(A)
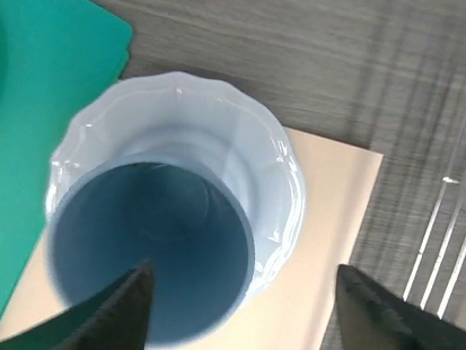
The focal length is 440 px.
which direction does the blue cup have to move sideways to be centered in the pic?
Right.
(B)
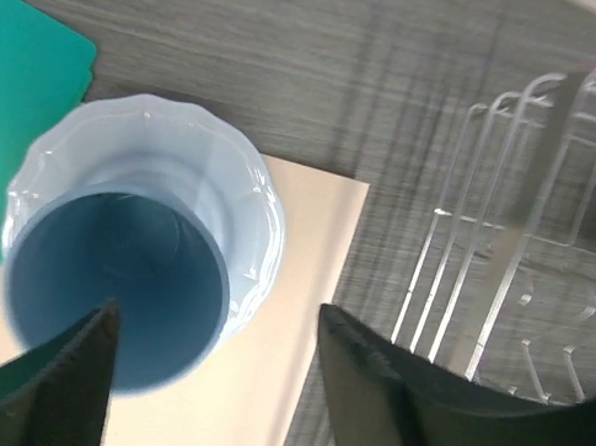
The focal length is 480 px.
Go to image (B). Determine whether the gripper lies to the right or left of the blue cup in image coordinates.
Right.
